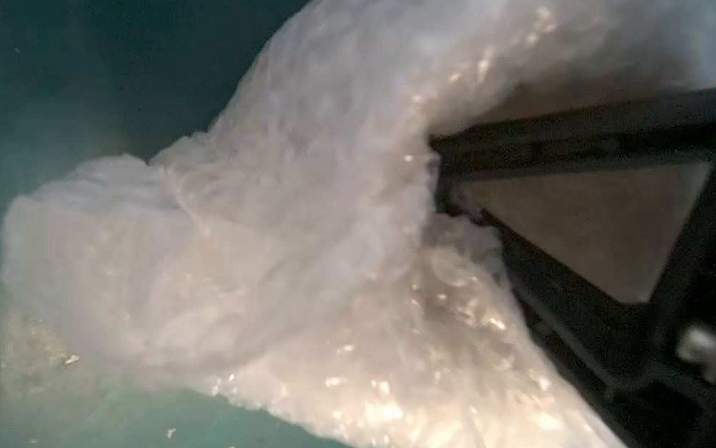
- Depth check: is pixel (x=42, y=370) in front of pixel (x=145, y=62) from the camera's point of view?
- nope
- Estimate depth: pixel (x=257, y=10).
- around 15.2 centimeters
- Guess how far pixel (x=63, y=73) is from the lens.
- around 13.2 centimeters
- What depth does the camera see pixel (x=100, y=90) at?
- around 13.9 centimeters
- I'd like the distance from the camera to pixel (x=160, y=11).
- around 13.9 centimeters
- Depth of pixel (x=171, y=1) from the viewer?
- around 13.9 centimeters
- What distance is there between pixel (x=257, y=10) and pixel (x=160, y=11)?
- around 3.0 centimeters
